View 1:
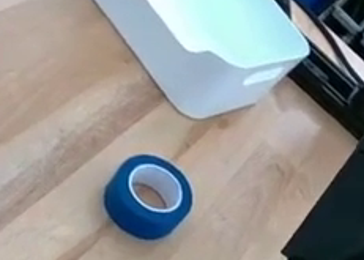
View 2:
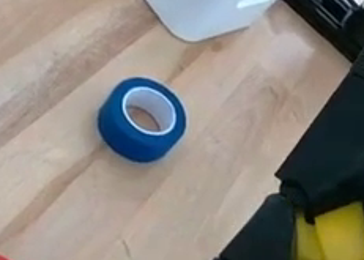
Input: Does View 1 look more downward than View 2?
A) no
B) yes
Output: A
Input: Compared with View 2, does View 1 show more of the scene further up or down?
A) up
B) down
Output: A
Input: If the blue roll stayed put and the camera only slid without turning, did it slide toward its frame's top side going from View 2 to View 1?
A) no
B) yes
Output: B
